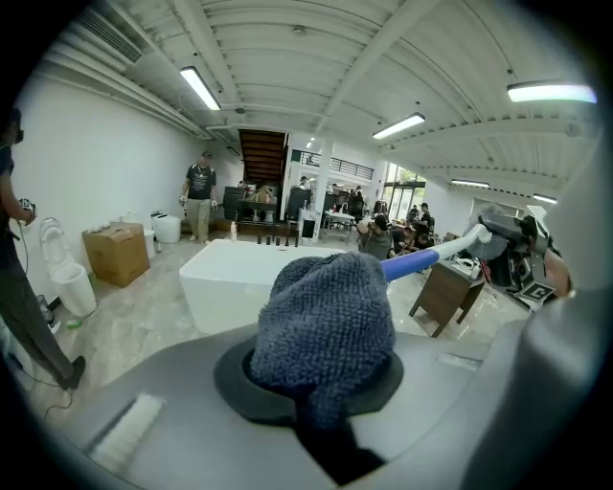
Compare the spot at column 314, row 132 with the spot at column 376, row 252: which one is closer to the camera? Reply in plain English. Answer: Between the spot at column 376, row 252 and the spot at column 314, row 132, the nearer to the camera turns out to be the spot at column 376, row 252.
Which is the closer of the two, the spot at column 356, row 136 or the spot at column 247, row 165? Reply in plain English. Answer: Between the spot at column 356, row 136 and the spot at column 247, row 165, the one that comes first in depth is the spot at column 356, row 136.
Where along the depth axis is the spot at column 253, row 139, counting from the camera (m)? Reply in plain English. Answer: Looking through the camera, the spot at column 253, row 139 is about 3.14 m away.
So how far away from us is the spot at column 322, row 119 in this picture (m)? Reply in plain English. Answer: The spot at column 322, row 119 lies at roughly 2.27 m from the camera.
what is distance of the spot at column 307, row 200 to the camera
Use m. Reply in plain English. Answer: The spot at column 307, row 200 lies at roughly 3.56 m from the camera.
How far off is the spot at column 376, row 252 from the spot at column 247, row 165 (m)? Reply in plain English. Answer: The segment joining the spot at column 247, row 165 and the spot at column 376, row 252 has a length of 4.27 m.
